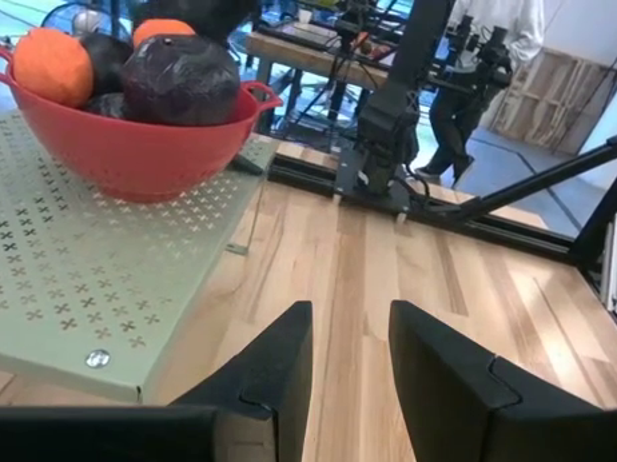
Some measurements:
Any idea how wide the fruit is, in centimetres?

6.3 centimetres

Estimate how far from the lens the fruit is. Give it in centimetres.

23.1 centimetres

